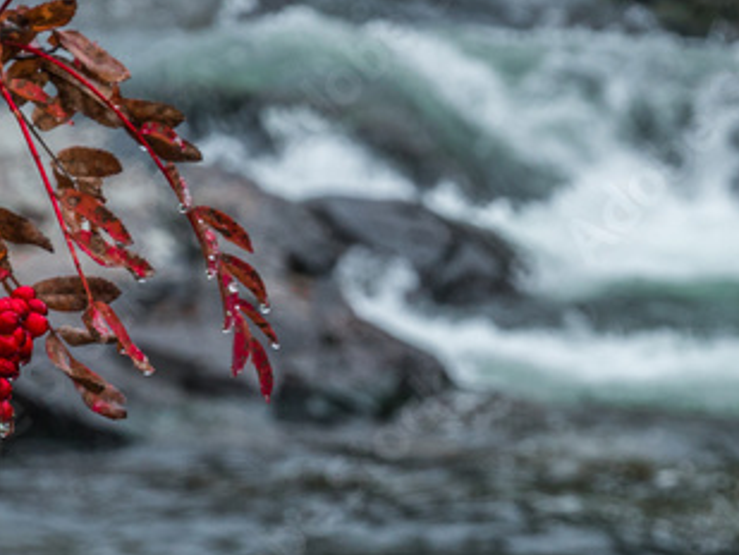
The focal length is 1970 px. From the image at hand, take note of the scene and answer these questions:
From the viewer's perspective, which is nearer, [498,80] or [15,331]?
[15,331]

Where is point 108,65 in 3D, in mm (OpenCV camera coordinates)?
(-193, -157, 1502)

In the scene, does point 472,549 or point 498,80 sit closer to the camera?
point 472,549

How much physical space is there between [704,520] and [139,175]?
12.6 feet

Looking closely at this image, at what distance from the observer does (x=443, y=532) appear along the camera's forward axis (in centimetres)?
677

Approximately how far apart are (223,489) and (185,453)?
0.52 meters

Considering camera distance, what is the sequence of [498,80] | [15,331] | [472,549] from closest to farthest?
[15,331] < [472,549] < [498,80]

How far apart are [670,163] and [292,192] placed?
9.49 feet

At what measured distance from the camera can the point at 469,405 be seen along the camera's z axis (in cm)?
860

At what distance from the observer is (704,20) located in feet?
52.8

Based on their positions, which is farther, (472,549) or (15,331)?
(472,549)

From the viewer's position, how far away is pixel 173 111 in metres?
1.55

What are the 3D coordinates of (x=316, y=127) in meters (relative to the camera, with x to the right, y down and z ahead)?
(-0.33, -0.97, 12.99)

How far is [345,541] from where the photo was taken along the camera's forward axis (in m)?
6.70

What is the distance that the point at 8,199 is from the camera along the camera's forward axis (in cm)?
853

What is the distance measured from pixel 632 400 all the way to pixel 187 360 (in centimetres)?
200

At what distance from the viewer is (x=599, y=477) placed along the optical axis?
745 cm

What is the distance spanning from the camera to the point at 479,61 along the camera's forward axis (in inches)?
566

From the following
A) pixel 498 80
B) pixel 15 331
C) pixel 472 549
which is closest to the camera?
pixel 15 331

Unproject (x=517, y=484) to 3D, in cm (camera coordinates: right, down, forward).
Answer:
(56, 78, 735)

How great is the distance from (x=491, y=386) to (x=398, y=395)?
26.0 inches

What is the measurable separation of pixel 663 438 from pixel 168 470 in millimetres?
2012

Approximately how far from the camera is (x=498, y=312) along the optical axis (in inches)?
408
